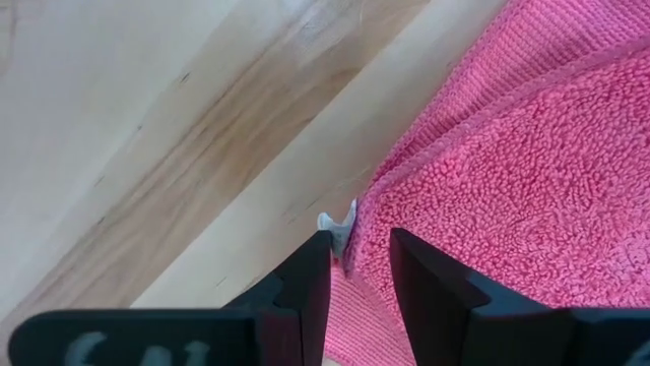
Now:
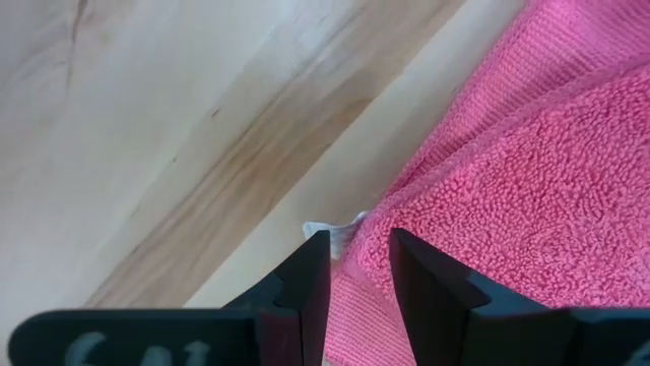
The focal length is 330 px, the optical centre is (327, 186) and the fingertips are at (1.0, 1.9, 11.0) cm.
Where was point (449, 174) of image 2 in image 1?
[439, 156]
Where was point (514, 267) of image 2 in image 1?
[497, 255]
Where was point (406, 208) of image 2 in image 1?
[393, 192]
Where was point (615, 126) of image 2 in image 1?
[615, 112]
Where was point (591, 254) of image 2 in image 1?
[575, 243]
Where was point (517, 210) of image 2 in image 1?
[505, 196]
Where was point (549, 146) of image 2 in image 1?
[545, 131]
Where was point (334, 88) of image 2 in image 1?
[320, 54]
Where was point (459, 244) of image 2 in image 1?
[443, 229]
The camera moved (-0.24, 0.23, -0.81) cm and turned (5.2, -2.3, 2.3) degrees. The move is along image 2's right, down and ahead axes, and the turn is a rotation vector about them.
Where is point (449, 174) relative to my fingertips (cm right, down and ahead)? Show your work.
In image 1: (439, 156)
Lens distortion: small
With the camera's turn undone = (439, 156) rotated by (-5.2, 2.3, -2.3) degrees = (453, 181)
Parallax in y = 181 - 174 = 7 px, too small to triangulate
Depth by eye ~ 12.1 cm
Right of the camera = (x - centre x) * depth / focal length = (449 - 327) * 12.1 / 330 = 4.5 cm
Down from the camera = (y - centre y) * depth / focal length = (174 - 186) * 12.1 / 330 = -0.4 cm
Offset = (right, down, depth) - fingertips = (4.5, -0.4, 12.1) - (1.0, 1.9, 11.0) = (3.5, -2.3, 1.1) cm
Between the fingers? no
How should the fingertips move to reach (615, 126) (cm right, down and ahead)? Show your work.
In image 1: (615, 112)
Lens distortion: small
With the camera's turn undone = (615, 112) rotated by (-5.2, 2.3, -2.3) degrees = (631, 129)
Parallax in x = 631 - 615 = 16 px
Pixels from centre = 631 - 327 = 304 px
Depth = (focal length * move right - pixels from centre * move ahead) / parallax = (330 * (-0.24) - 304 * (-0.81)) / 16 = (-79.2 - (-246.24)) / 16 = 167.04 / 16 = 10.4 cm
Right of the camera = (x - centre x) * depth / focal length = (615 - 327) * 10.4 / 330 = 9.1 cm
Down from the camera = (y - centre y) * depth / focal length = (126 - 186) * 10.4 / 330 = -1.9 cm
Offset = (right, down, depth) - fingertips = (9.1, -1.9, 10.4) - (1.0, 1.9, 11.0) = (8.1, -3.8, -0.6) cm
Between the fingers? no
